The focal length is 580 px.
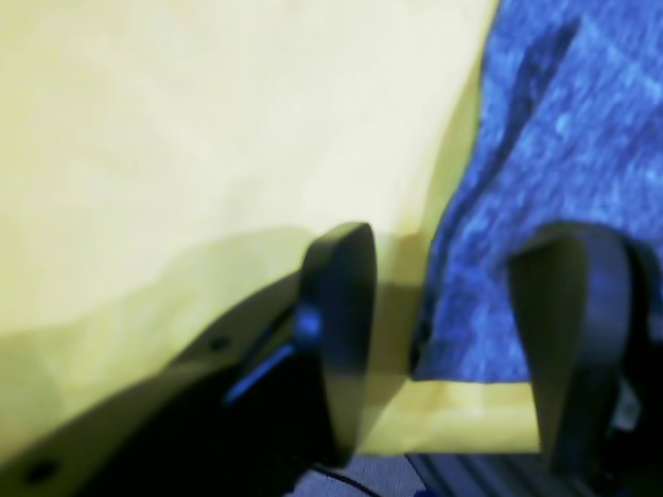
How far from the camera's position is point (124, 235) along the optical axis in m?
0.136

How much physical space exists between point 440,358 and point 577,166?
0.203ft

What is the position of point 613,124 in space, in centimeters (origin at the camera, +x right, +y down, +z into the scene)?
(7.3, -3.3, 14.0)

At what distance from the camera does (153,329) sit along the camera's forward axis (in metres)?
0.141

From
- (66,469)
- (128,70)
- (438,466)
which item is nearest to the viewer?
(66,469)

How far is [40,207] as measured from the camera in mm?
133

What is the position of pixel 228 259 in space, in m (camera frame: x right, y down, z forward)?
(-0.022, 0.003, 0.141)

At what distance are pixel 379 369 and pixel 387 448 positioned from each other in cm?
2.5

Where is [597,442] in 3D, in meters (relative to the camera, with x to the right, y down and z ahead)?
(0.042, 0.031, 0.084)

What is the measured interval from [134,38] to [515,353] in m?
0.113

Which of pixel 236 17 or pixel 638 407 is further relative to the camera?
pixel 236 17

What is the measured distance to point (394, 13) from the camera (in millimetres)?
135

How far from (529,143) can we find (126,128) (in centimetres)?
8.9

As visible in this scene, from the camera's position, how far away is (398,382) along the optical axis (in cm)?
15.6

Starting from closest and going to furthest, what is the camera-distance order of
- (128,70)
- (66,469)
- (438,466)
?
(66,469), (128,70), (438,466)

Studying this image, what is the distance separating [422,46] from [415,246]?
0.156 feet

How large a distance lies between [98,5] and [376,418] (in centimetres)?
11.2

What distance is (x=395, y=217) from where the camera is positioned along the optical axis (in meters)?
0.144

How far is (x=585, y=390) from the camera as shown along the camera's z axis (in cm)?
8.0

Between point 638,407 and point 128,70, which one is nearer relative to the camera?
point 638,407

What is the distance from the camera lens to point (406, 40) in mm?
136

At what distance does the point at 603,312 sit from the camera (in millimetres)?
75

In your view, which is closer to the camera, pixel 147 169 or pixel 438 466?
pixel 147 169
